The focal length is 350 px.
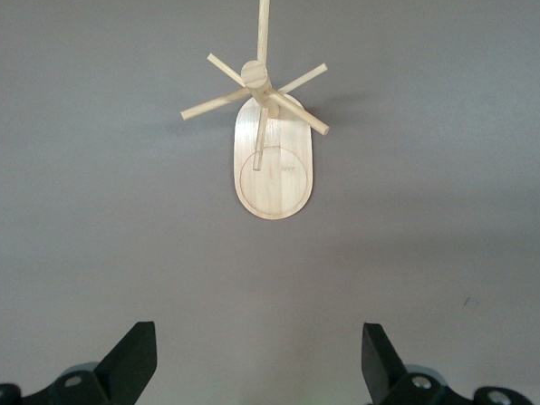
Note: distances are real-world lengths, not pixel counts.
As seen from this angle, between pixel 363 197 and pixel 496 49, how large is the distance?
0.329 metres

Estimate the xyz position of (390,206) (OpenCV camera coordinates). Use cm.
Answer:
(21.5, 0.7, 62.1)

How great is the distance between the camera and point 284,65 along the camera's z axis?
59.9 cm

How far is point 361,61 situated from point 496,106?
246mm

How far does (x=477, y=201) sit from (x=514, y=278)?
6.47 inches

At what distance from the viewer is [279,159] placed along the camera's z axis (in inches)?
24.06

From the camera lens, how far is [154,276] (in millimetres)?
664

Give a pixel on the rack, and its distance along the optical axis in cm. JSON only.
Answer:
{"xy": [270, 168], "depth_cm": 61.4}

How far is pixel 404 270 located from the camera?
63.5cm

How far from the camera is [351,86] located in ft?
1.961

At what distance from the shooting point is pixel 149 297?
67.1cm

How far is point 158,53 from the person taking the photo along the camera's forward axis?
1.998 feet

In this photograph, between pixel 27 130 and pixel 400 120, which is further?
pixel 27 130

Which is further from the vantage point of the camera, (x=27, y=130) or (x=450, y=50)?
(x=27, y=130)

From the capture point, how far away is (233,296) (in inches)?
26.02

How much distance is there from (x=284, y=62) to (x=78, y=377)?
57.8 cm

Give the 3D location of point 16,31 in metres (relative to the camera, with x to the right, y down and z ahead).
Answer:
(-0.431, -0.292, 0.617)

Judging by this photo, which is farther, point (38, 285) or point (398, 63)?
point (38, 285)
